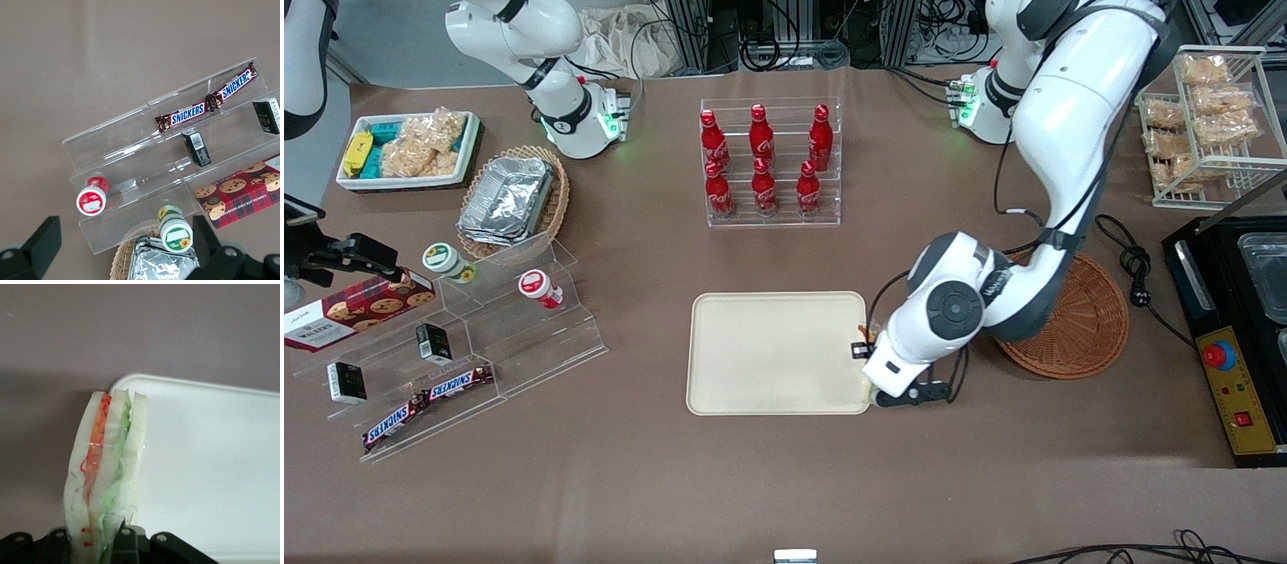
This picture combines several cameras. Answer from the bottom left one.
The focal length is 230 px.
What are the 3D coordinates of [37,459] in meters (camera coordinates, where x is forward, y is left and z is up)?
(0.270, 0.125, -0.043)

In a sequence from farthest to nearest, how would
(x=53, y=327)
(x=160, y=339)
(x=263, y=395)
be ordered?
(x=263, y=395), (x=160, y=339), (x=53, y=327)

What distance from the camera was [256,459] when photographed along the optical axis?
0.318 meters

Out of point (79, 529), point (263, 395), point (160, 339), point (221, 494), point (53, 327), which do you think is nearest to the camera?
point (79, 529)

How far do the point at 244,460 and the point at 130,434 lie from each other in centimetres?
22.2

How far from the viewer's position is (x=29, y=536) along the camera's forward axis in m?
0.106

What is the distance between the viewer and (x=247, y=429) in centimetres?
30.5

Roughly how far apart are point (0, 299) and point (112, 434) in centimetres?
19.6

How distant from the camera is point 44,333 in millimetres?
240

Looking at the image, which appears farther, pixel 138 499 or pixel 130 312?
pixel 138 499

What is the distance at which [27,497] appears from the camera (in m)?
0.279

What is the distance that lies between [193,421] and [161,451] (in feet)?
0.182

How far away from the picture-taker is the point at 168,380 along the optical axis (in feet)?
0.891

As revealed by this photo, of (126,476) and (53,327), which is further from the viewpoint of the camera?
(53,327)

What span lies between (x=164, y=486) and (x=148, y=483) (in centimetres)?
2.4

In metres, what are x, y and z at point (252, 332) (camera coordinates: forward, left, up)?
(0.275, -0.135, 0.110)

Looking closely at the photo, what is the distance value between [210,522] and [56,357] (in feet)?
0.995

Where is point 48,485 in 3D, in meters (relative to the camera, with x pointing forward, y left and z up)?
(0.280, 0.115, -0.078)

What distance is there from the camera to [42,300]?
233 millimetres

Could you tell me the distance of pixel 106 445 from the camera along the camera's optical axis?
0.146m

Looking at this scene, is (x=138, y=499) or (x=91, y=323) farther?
(x=138, y=499)

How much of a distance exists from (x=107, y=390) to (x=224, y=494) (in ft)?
0.718

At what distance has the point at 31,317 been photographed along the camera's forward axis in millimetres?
234
